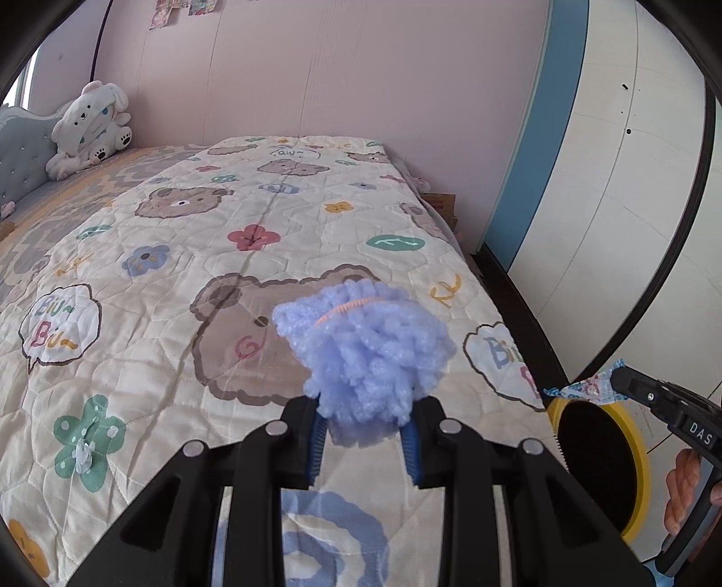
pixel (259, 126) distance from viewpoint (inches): 48.4
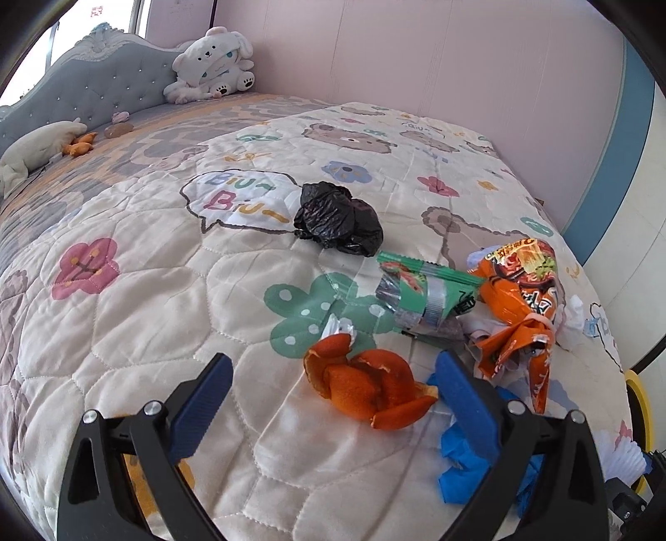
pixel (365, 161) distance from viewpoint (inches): 17.1
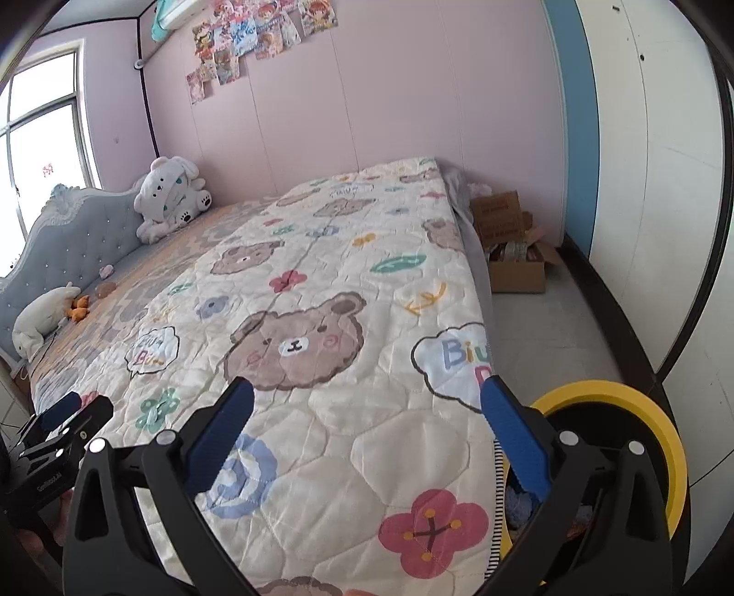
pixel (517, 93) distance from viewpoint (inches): 40.4
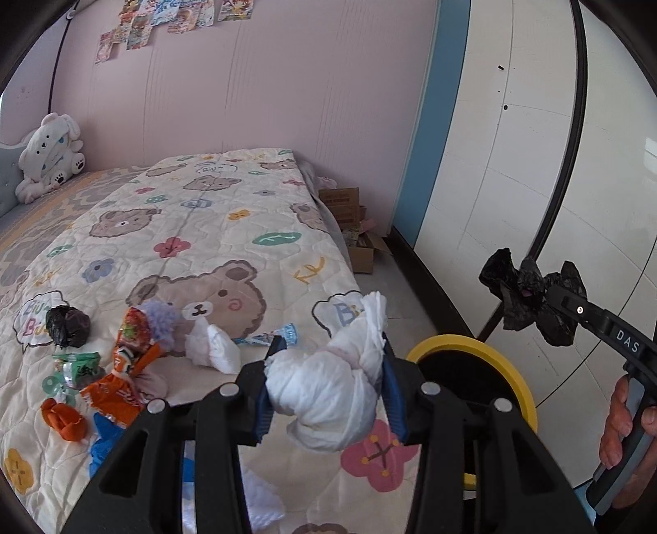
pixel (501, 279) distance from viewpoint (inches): 6.1
